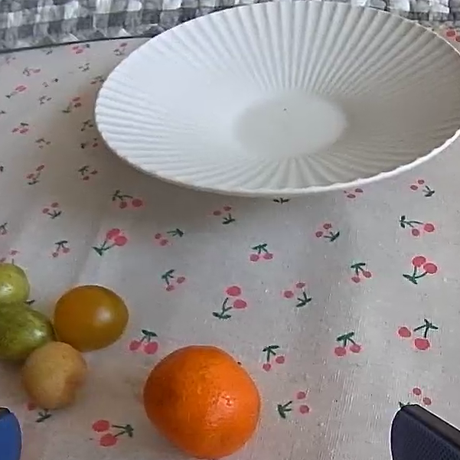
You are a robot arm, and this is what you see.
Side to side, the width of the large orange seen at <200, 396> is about 4.1 cm.
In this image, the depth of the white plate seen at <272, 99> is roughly 35.1 cm.
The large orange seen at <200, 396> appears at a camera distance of 18.6 cm.
